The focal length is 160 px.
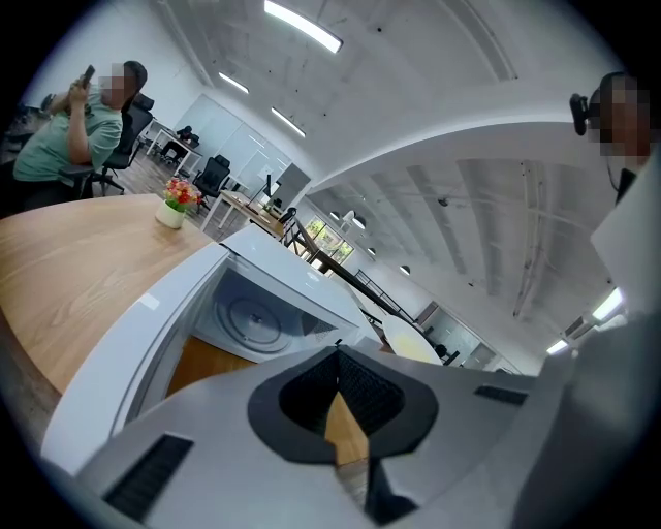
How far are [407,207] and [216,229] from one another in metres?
4.55

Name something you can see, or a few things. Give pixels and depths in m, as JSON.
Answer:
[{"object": "round turntable", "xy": [252, 316], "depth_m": 0.435}]

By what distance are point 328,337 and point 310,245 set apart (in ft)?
3.88

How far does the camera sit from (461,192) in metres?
2.31

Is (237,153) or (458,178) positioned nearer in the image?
(458,178)

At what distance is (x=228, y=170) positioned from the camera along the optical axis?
2.43 m

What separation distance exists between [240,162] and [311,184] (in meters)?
2.28

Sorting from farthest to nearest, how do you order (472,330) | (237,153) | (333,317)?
(472,330) > (237,153) > (333,317)

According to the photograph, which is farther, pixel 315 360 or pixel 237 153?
pixel 237 153

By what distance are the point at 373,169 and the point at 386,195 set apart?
2.84m

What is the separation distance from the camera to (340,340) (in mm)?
387

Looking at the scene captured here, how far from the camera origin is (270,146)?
373.6 cm

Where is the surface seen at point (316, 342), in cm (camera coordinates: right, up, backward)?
(-4.8, -20.9, -40.7)

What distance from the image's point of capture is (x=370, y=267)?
617.4 centimetres

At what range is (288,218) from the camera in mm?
2866

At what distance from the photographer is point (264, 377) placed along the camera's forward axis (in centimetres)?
6.4

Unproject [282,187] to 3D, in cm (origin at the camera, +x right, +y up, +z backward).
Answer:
(-162.2, 253.0, -450.3)

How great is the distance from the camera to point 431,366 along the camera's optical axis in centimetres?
6.8
